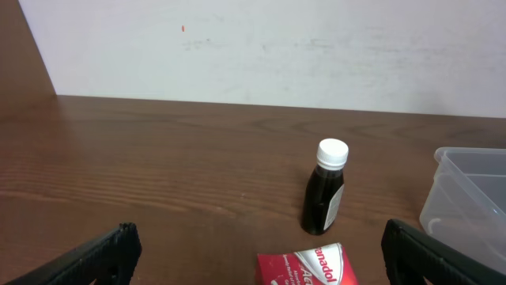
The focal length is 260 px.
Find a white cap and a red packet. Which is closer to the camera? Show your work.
White cap: at (333, 149), depth ≈ 25.6 cm
Red packet: at (315, 266), depth ≈ 22.9 cm
Compare the depths: 22.9 < 25.6
Answer: red packet
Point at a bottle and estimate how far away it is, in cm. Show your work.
Location: (326, 184)
Edge pixels: (308, 182), (343, 192)
Size in the image = √((343 − 308)² + (192 − 182)²) = 36 px
Actual size ≈ 3.8 cm
Distance from the camera = focal length × actual size ÷ size in the image = 260 × 3.8 ÷ 36 = 27.4 cm
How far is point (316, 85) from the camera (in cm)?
56.8
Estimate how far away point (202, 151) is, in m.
0.447
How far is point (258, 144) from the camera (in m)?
0.470
